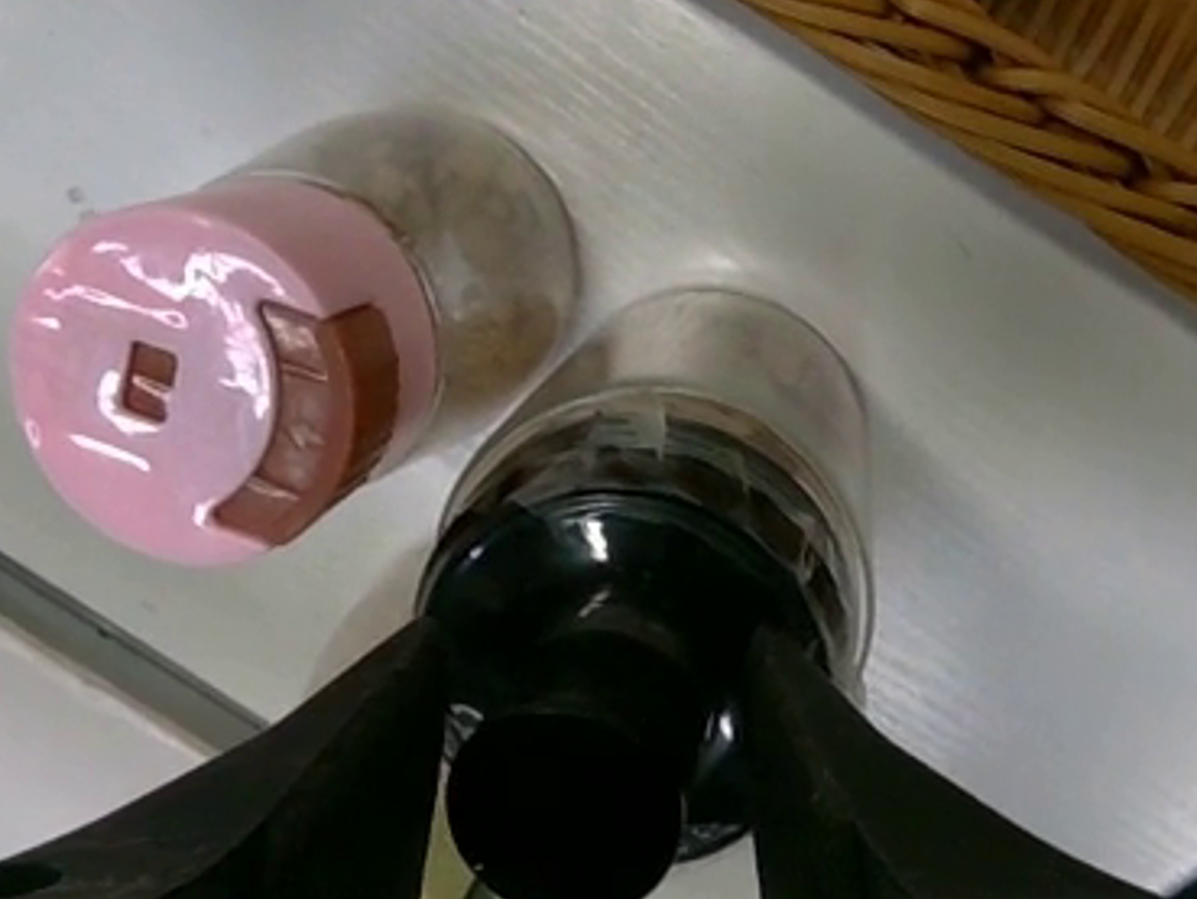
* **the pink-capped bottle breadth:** 4.5 cm
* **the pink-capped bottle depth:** 15.6 cm
